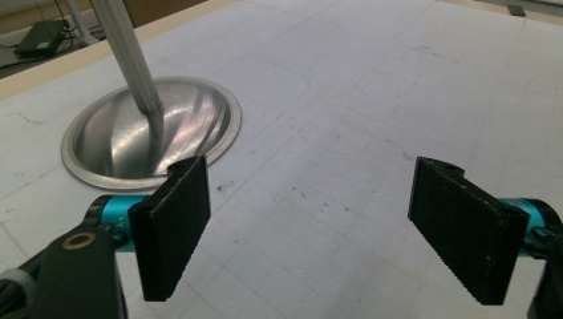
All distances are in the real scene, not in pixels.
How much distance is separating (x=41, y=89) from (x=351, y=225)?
1.081 feet

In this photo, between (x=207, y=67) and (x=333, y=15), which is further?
(x=333, y=15)

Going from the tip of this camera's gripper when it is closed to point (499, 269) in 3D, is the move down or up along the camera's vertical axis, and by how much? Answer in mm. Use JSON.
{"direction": "down", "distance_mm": 18}

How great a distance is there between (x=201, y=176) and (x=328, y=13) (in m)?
0.409

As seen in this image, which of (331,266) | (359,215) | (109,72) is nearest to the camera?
(331,266)

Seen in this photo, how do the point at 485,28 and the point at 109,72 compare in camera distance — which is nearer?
the point at 109,72

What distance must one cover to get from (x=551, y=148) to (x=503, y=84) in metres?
0.097

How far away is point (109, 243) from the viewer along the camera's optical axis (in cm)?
6.4

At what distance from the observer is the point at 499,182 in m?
0.211

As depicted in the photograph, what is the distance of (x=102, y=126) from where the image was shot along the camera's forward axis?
0.241 meters

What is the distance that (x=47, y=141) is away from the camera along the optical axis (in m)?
0.240

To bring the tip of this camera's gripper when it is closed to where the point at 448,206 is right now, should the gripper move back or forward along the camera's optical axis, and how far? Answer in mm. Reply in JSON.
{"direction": "back", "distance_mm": 30}

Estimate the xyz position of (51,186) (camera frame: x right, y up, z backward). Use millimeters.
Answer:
(-166, -20, -206)

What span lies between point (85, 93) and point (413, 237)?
0.322 metres

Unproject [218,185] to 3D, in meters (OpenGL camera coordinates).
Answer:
(-0.046, -0.019, -0.209)

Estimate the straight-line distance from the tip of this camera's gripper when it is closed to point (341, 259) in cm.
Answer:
8.1

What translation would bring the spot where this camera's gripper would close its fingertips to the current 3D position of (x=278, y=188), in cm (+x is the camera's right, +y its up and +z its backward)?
(-1.2, -1.3, -9.3)

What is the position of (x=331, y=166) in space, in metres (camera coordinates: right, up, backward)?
(0.038, -0.005, -0.221)

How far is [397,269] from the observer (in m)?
0.167

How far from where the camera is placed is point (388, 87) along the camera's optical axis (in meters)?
0.298

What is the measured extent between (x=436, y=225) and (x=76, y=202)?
0.218 meters

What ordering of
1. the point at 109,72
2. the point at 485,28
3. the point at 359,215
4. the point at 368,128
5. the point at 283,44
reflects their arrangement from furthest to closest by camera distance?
the point at 485,28 → the point at 283,44 → the point at 109,72 → the point at 368,128 → the point at 359,215

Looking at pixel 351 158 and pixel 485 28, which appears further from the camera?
pixel 485 28

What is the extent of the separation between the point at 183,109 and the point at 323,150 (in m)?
0.130

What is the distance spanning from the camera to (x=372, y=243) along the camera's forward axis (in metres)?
0.178

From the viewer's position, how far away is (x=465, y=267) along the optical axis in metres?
0.076

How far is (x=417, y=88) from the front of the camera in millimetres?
296
